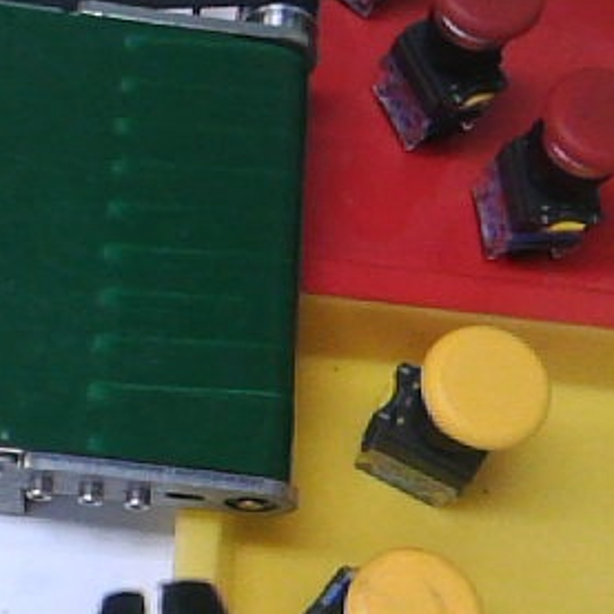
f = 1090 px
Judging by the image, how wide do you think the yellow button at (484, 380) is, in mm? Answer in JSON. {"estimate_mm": 37}
